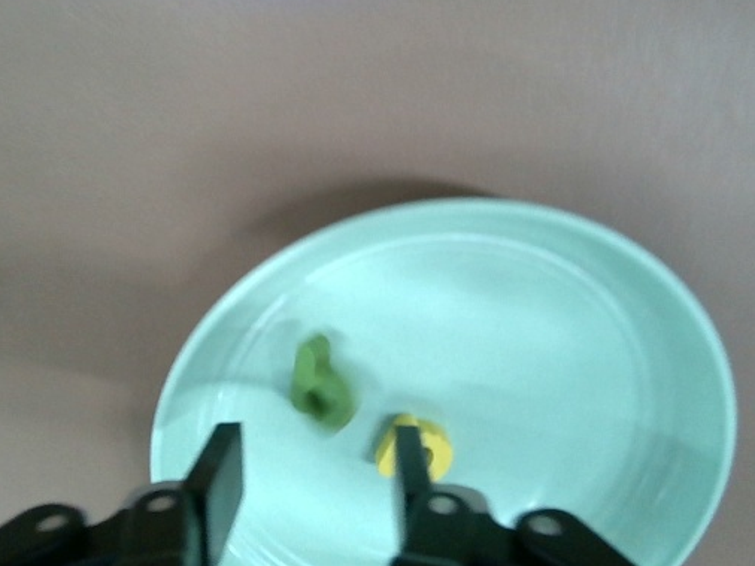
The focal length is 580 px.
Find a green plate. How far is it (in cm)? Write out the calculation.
Pixel: (515, 324)
Endpoints: (156, 420), (730, 376)
Span in the image = √((730 - 156)² + (420 - 376)²) = 576 px
Real span ≈ 18.7 cm
Distance from the camera = focal length · real span / span in the image = 580 · 18.7 / 576 = 18.8 cm
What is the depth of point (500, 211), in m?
0.172
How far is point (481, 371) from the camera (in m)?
0.208
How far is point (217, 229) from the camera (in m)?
0.191
